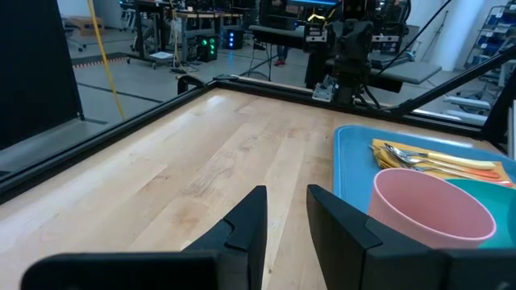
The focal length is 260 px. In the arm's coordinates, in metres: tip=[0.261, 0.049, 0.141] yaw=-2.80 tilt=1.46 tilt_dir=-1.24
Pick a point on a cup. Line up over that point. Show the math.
Cup: at (431, 210)
Going straight down, the gripper lands: below the image
Error right in the image ~ 0.147 m
Error up in the image ~ 0.087 m
Image right, in the arm's axes = (cos(yaw), sin(yaw)) = (cos(-2.80), sin(-2.80)) = (-0.942, -0.335)
Image up, in the arm's axes = (-sin(yaw), cos(yaw)) = (0.335, -0.942)
Move = error right * image right + error up * image up = 0.147 * (-0.942, -0.335) + 0.087 * (0.335, -0.942) = (-0.109, -0.131) m
New position = tip + move = (0.261, 0.049) + (-0.109, -0.131) = (0.152, -0.082) m
Length of the move = sqrt((-0.109)**2 + (-0.131)**2) = 0.170 m
Lined up to begin with (within 0.02 m)? 0.170 >= 0.02, so no
